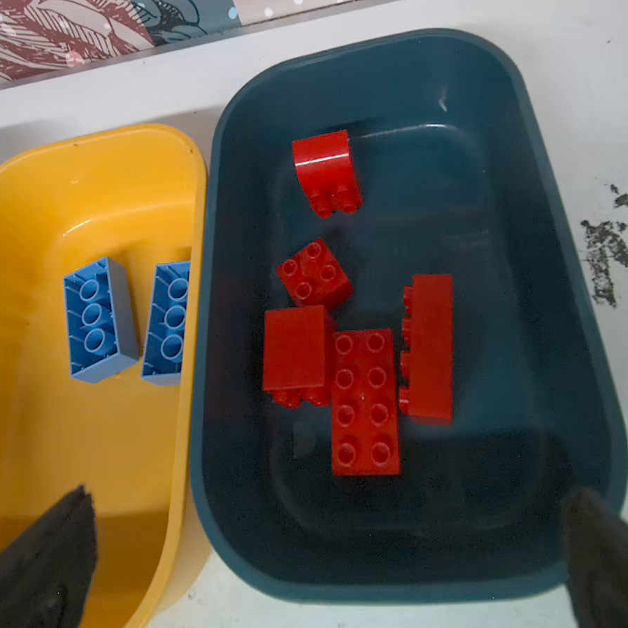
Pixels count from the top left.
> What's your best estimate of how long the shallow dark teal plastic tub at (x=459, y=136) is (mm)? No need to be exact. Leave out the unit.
243
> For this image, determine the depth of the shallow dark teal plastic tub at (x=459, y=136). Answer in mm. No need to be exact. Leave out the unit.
294
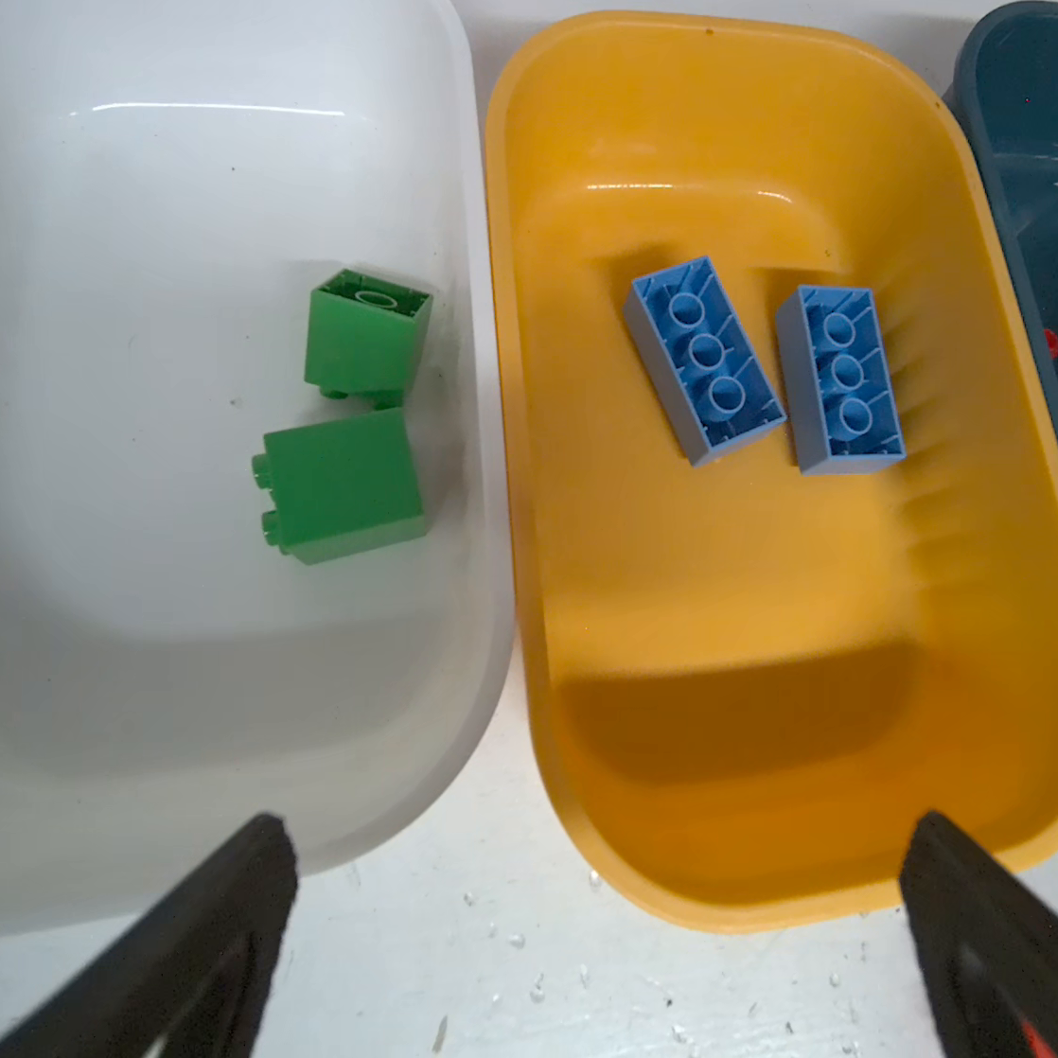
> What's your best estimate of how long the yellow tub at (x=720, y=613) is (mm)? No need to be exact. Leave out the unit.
244
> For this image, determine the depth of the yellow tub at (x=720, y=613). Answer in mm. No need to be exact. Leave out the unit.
224
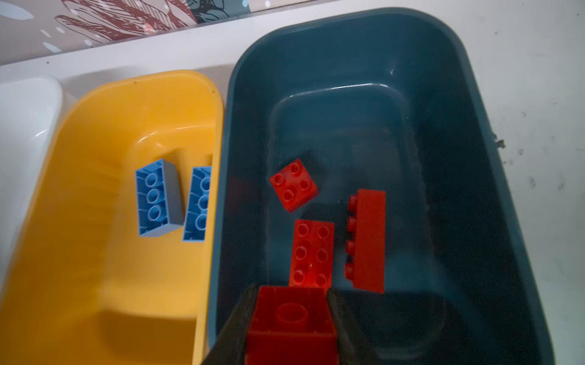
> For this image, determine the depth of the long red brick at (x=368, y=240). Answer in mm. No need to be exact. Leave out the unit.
142
